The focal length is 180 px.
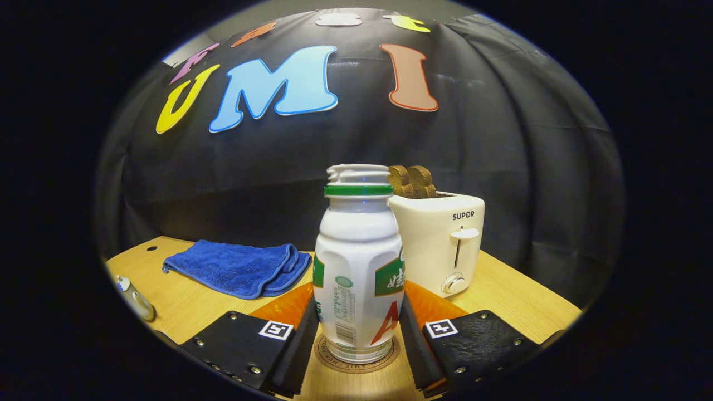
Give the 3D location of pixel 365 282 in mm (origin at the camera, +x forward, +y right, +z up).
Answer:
(83, 4, -45)

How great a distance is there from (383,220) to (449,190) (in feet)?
1.358

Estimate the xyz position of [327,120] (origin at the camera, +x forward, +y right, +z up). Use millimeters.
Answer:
(353, -68, 214)

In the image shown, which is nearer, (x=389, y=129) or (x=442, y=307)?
(x=442, y=307)

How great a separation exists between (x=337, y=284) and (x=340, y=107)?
1.317 feet

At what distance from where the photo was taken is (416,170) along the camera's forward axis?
264 millimetres

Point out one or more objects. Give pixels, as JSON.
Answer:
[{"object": "round coaster", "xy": [356, 367]}, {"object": "water bottle", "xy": [357, 267]}]

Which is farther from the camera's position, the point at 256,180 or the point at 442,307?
the point at 256,180

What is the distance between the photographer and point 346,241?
0.087 m

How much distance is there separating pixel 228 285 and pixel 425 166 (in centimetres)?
51.3

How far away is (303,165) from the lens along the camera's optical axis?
1.210ft

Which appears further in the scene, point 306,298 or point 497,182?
point 497,182

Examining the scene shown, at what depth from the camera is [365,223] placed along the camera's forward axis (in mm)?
87

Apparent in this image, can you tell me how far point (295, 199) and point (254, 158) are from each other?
152 mm

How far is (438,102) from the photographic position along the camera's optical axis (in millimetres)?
381

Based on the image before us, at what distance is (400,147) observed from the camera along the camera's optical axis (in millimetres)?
394

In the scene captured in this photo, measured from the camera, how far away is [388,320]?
9.3 cm

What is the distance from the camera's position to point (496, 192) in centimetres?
40.4
